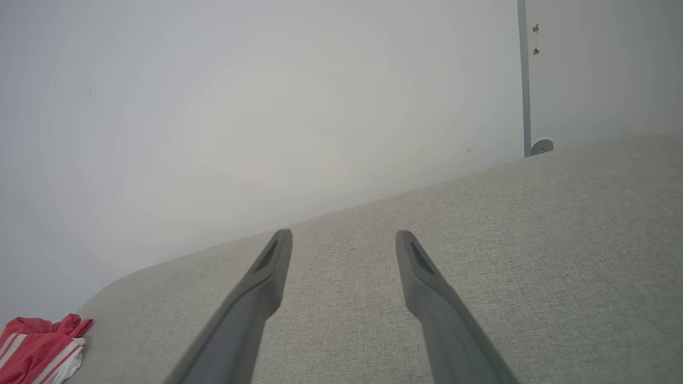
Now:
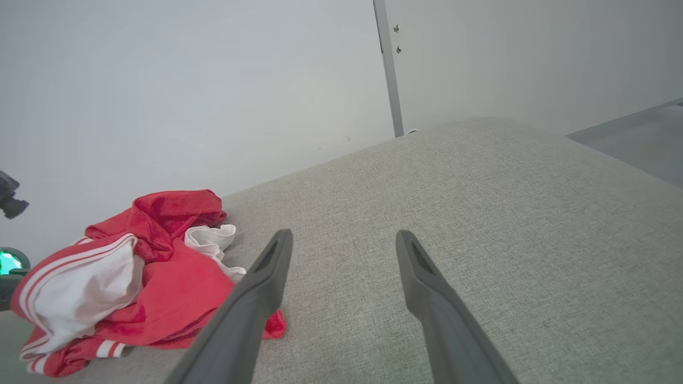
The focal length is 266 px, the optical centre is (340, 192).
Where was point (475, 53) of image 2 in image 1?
[634, 50]
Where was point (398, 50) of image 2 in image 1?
[535, 51]
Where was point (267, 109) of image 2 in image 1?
[386, 121]
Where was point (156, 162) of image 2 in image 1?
[282, 169]
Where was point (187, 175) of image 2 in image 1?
[307, 181]
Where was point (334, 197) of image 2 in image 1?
[483, 228]
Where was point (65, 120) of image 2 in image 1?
[216, 132]
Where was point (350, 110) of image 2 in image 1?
[475, 120]
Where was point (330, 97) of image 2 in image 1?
[454, 107]
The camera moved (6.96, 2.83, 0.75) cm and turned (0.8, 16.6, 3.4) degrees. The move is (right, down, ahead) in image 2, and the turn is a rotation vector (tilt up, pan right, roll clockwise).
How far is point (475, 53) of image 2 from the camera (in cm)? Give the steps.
Same point in image 1: (634, 50)
Lens distortion: too large to triangulate
Estimated depth ≈ 57.3 cm
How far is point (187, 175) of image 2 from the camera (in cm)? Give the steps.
Same point in image 1: (307, 181)
Lens distortion: small
Without the rotation = (307, 181) rotated by (-0.8, -16.6, -3.4) degrees = (223, 189)
Parallax in x = 223 - 187 = 36 px
Pixels from centre = 223 - 340 = -117 px
Depth = (focal length · move right - pixels from centre · move ahead) / parallax = (266 · 6.96 - (-117) · 0.75) / 36 = (1851.36 - (-87.75)) / 36 = 1939.11 / 36 = 53.9 cm
